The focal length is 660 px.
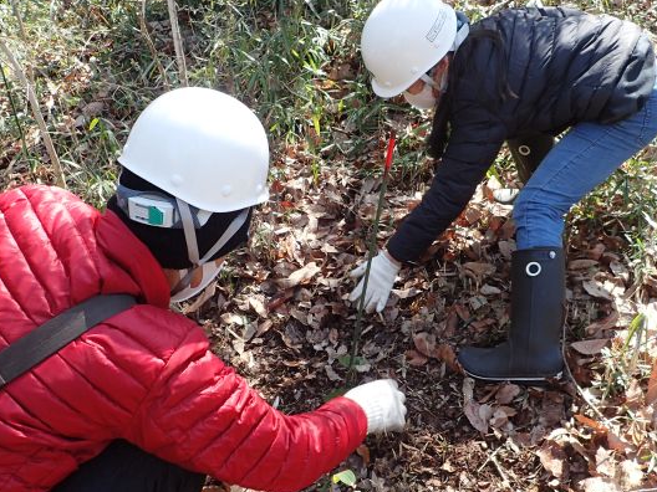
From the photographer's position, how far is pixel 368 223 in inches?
131

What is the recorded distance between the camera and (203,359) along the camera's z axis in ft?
5.69

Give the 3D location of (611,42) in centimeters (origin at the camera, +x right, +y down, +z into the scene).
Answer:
(114, -82, 269)

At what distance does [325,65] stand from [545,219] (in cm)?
191

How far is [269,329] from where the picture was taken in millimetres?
3013

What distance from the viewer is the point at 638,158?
333cm

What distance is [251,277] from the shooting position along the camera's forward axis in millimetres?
3208

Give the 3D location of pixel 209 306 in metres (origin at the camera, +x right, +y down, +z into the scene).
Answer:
(-0.57, 0.29, 3.13)

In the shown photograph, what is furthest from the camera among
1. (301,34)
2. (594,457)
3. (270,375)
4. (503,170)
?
(301,34)

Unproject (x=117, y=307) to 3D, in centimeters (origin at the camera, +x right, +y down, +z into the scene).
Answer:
(-54, 16, 168)

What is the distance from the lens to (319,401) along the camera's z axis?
9.04 ft

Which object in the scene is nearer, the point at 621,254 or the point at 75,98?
the point at 621,254

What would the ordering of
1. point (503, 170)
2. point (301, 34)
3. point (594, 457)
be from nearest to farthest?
point (594, 457), point (503, 170), point (301, 34)

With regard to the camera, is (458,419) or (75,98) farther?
(75,98)

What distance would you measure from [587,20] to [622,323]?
128 centimetres

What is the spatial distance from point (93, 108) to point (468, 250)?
2.61 m

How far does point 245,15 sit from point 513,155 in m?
2.16

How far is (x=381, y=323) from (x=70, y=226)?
1.57 m

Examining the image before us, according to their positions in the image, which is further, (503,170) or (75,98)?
(75,98)

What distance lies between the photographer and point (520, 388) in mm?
2654

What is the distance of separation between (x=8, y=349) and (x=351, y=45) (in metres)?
3.03

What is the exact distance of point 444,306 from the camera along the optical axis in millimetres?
2969

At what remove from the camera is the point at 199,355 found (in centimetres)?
174
